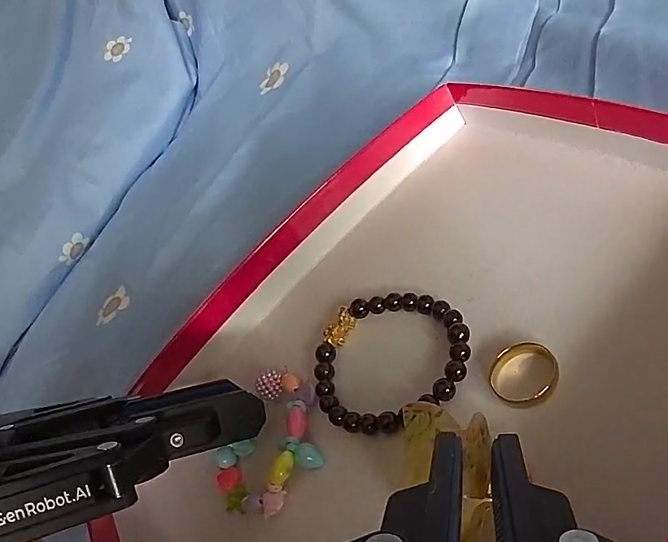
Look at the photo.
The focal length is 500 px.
the surface at (642, 123) compared to the surface at (63, 225), nearer:
the surface at (642, 123)
the surface at (270, 120) z-depth:
19.2 inches
closer: the surface at (128, 266) or the surface at (282, 58):
the surface at (128, 266)
estimated depth of the surface at (96, 239):
25.2 inches
the surface at (96, 239)–the surface at (472, 299) distance:
23.6 inches
the surface at (472, 299) z-depth:
7.3 inches
